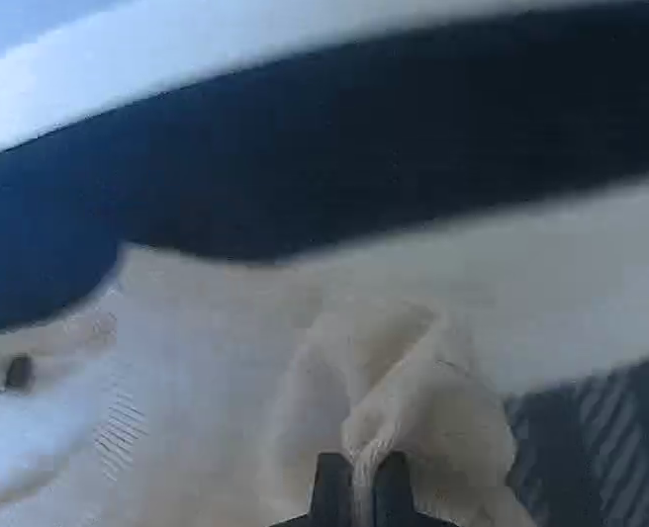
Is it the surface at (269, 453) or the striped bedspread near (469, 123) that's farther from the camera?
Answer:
the striped bedspread near (469, 123)
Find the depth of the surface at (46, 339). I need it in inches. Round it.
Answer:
7in
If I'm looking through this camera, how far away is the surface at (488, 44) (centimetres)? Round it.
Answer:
21cm
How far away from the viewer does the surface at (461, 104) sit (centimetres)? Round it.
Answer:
19cm
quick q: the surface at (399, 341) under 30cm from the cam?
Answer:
yep
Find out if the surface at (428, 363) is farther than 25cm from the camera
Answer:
nope
